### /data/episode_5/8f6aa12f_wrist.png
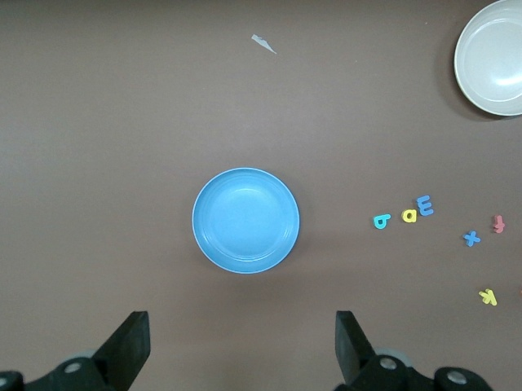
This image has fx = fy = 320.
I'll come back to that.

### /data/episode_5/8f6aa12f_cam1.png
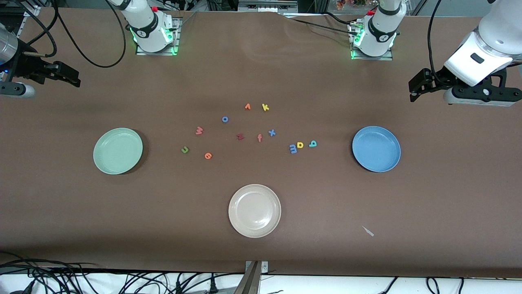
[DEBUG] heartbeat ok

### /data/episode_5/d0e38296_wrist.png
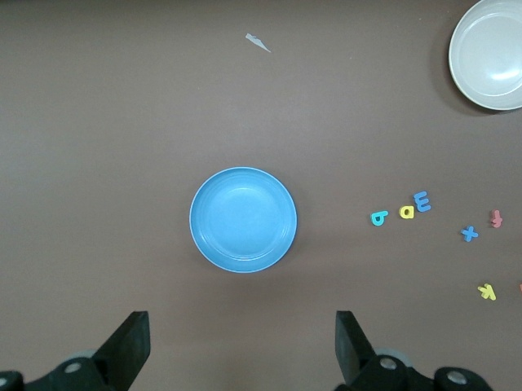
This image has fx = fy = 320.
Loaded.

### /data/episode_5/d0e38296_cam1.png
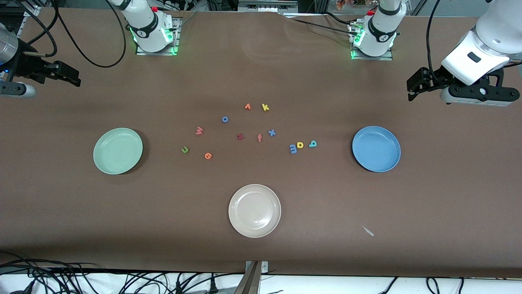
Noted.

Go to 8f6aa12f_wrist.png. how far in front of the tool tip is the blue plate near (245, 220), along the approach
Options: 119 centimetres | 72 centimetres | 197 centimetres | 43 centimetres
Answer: 43 centimetres
